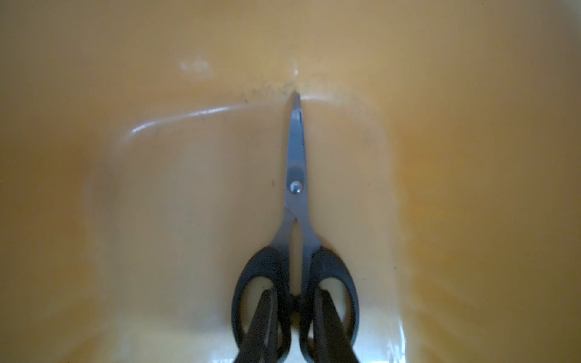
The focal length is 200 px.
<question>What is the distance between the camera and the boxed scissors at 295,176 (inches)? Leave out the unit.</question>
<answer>3.6</answer>
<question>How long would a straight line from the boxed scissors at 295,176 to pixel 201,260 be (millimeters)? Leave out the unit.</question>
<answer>55</answer>
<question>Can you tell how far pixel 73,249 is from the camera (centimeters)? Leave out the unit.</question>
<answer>8.6</answer>
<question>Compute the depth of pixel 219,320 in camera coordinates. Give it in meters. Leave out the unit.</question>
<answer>0.092</answer>
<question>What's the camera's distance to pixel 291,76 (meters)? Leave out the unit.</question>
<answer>0.091</answer>
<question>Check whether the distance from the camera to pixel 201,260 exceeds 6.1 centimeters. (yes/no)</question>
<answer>yes</answer>
